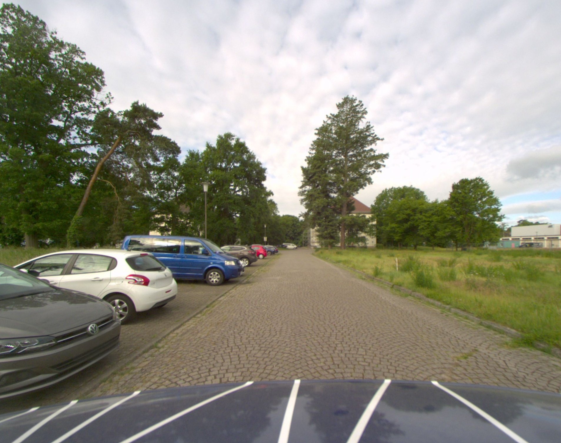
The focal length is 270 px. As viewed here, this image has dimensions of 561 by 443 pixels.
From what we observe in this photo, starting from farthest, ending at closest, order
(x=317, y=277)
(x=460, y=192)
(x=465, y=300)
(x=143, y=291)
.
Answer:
(x=460, y=192)
(x=317, y=277)
(x=465, y=300)
(x=143, y=291)

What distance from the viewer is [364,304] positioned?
24.5ft

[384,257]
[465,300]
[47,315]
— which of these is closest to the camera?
[47,315]

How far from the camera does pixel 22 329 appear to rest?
2.96m

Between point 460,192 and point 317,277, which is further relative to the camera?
point 460,192

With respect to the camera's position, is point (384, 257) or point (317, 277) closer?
point (317, 277)

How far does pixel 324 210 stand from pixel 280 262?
29841mm

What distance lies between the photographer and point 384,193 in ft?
251

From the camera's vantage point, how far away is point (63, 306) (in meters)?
3.79

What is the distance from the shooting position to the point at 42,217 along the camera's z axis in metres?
37.8

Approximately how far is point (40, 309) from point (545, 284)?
1411cm

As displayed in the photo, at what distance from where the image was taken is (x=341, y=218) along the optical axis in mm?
46663

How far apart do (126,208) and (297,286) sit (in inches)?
1293

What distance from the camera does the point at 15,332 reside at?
113 inches

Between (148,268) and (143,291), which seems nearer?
(143,291)

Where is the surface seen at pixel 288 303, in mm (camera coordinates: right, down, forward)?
(268, 2293, 7297)

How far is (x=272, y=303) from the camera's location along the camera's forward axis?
24.6ft

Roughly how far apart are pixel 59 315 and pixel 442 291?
30.3 feet

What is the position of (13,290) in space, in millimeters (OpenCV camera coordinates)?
(-3683, 972, 3898)

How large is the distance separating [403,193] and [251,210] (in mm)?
41831

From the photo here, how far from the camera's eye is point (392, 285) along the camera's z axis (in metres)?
10.1

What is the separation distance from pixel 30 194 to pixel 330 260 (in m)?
33.7

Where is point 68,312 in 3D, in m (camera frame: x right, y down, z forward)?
(-2.76, 1.20, 3.61)
